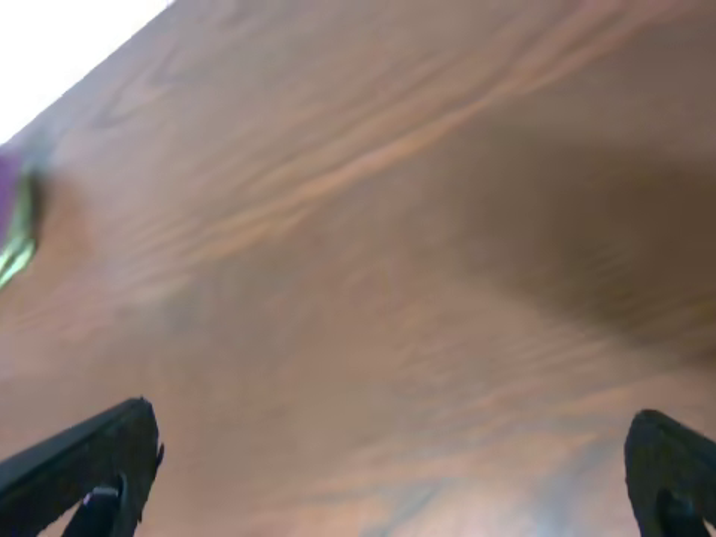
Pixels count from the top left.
How far away from the viewer does point (x=316, y=188) sit? A rough figure will do. -> 32 centimetres
Say the depth of point (x=188, y=126). A rough figure will do. -> 42 centimetres
the depth at point (x=123, y=143)? A rough figure will do. -> 46 centimetres
Which one's nearer, point (x=573, y=126) or point (x=161, y=121)? -> point (x=573, y=126)
Let me know the depth of point (x=76, y=109). A rough figure will do. -> 54 centimetres
Work out how far point (x=616, y=88) is from the camera's viewpoint. A rough figure will do. -> 23 centimetres
How far is point (x=616, y=88) away from point (x=76, y=109)? A rough figure will do. -> 53 centimetres
Point (x=123, y=143) from point (x=316, y=188), distance? A rough figure will do. -> 25 centimetres
